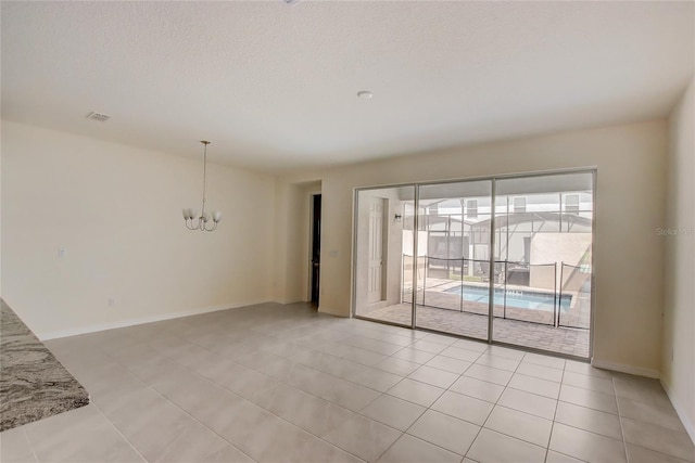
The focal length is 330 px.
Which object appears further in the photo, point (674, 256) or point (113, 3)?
point (674, 256)

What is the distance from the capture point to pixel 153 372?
3.39 m

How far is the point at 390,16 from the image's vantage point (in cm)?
200

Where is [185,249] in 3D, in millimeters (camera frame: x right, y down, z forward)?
(-2850, 324, 5777)

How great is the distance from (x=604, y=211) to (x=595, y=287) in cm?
89

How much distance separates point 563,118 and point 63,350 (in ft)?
20.7

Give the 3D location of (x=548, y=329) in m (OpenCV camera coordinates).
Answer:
(2.78, 1.35, 4.54)

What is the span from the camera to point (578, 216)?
4059 mm

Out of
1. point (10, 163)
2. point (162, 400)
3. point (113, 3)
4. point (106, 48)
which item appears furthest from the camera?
point (10, 163)

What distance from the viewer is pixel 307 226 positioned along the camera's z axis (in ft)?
24.4

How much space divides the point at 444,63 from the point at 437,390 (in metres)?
2.87

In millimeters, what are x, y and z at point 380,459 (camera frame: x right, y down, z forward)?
(216, 1485, 2143)

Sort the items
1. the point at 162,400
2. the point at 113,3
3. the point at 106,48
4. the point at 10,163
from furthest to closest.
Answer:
the point at 10,163, the point at 162,400, the point at 106,48, the point at 113,3

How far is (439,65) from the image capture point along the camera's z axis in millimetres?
2537

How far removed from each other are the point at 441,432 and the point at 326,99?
3.01 metres

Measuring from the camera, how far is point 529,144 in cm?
425

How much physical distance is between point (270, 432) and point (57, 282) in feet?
13.1

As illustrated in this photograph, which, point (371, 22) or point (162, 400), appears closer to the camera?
point (371, 22)

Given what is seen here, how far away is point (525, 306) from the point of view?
4.58m

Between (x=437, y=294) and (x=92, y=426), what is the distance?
4.44 metres

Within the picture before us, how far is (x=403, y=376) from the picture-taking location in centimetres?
343

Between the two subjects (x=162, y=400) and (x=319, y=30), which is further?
(x=162, y=400)

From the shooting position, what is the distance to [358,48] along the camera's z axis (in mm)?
2326
